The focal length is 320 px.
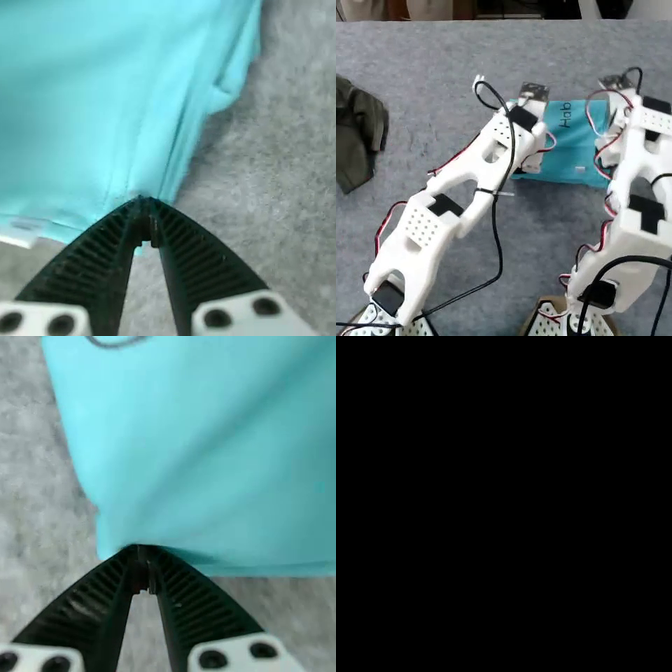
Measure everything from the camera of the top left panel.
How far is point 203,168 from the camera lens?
143 millimetres

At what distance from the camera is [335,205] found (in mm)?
151

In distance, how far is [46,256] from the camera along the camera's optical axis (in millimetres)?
164

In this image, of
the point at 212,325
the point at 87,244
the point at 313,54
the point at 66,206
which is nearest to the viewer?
the point at 212,325

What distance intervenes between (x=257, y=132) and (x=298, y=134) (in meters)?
0.017

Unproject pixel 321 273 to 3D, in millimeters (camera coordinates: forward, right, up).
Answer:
(168, 81, -55)

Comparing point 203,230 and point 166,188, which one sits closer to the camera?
point 203,230

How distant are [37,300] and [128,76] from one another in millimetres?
81

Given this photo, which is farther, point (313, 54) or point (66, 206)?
point (66, 206)

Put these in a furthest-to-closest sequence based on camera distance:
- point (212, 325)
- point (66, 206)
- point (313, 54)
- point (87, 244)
point (66, 206) > point (313, 54) > point (87, 244) > point (212, 325)

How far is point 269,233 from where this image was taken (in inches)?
6.16

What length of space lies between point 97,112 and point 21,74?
0.031 meters

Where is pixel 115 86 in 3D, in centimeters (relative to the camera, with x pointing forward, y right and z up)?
(12.3, -2.0, 3.2)

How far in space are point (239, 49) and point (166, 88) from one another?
0.030 meters

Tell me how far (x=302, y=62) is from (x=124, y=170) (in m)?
0.083

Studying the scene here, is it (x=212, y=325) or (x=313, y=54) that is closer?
(x=212, y=325)

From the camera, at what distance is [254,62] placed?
0.401 ft

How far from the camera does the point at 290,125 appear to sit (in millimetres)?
134

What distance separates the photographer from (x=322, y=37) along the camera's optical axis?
0.118m

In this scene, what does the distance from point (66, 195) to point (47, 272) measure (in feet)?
0.189

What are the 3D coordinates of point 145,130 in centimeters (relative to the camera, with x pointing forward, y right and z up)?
(12.8, -0.9, 1.5)

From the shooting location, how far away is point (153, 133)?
0.127 meters

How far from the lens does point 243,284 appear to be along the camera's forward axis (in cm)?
8.6
